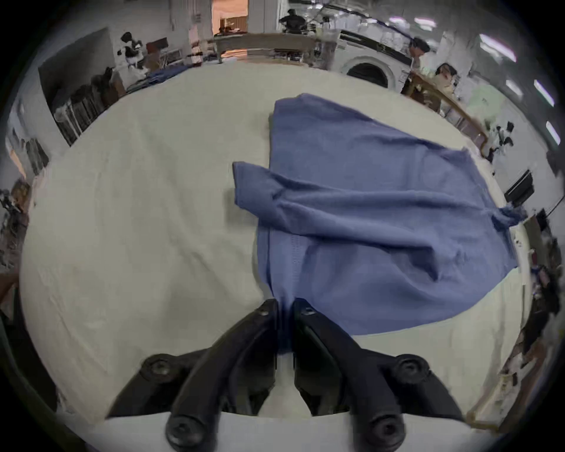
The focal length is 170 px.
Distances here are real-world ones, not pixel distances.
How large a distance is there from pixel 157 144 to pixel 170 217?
15.6cm

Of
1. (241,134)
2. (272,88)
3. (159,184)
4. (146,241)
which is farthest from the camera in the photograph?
(272,88)

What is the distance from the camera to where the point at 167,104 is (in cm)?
27.5

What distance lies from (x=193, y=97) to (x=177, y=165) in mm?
271

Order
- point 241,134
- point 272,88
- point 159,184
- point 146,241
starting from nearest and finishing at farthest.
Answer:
point 146,241
point 159,184
point 241,134
point 272,88

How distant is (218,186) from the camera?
0.534ft

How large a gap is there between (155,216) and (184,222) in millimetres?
37

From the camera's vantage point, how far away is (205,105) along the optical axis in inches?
10.02

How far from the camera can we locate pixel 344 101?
30.7cm

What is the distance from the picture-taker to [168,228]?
0.14m

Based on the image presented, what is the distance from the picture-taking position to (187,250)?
0.438 ft

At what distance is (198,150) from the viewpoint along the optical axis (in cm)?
18.5

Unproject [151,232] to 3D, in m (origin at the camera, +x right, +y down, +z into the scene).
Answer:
(-0.127, 0.006, 0.131)

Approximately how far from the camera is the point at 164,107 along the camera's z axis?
0.866ft

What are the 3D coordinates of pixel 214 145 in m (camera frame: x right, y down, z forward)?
(-0.089, -0.106, 0.191)

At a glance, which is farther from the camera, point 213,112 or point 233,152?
point 213,112

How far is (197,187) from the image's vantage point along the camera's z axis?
15.9 centimetres

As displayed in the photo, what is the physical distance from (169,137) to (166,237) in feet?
0.59

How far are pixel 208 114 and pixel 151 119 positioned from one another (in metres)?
0.16

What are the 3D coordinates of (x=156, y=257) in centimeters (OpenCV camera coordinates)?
(-11.5, 2.8, 12.3)

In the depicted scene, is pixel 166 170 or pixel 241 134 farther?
pixel 241 134

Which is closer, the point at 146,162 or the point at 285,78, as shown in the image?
the point at 146,162

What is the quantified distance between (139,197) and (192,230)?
92 mm
